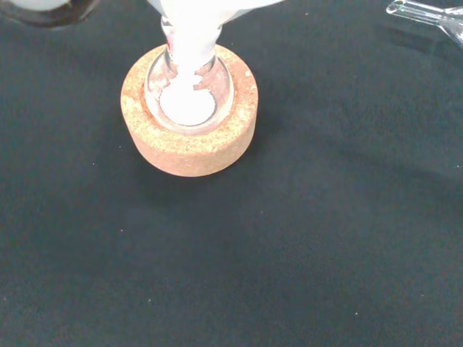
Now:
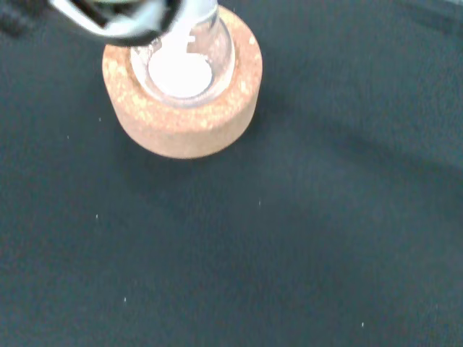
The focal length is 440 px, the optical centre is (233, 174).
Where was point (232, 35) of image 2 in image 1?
[230, 70]
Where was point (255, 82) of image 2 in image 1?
[252, 109]
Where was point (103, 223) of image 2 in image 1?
[128, 236]
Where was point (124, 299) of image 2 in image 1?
[149, 300]
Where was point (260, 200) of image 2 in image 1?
[263, 210]
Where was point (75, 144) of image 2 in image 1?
[101, 170]
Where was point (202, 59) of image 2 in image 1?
[206, 92]
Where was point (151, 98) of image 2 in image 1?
[163, 128]
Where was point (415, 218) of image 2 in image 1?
[401, 219]
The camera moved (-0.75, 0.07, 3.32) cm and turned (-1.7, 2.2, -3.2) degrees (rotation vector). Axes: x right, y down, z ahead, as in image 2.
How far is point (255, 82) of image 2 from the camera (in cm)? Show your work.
In image 1: (252, 109)
Lens distortion: small
Without the rotation = (252, 109) rotated by (1.7, -2.2, 3.2) degrees = (239, 96)
Parallax in x = 239 − 255 = -16 px
Pixels from centre = 239 − 233 = 6 px
Depth = (focal length × move right − pixels from centre × move ahead) / parallax = (440 × (-0.75) − 6 × 3.32) / (-16) = (-330 − 19.92) / (-16) = -349.92 / (-16) = 21.9 cm
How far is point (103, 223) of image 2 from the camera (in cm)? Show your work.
In image 1: (128, 236)
Lens distortion: small
Without the rotation = (128, 236) rotated by (1.7, -2.2, 3.2) degrees = (107, 217)
Parallax in y = 217 − 223 = -6 px, too small to triangulate
Depth by eye ≈ 21.7 cm
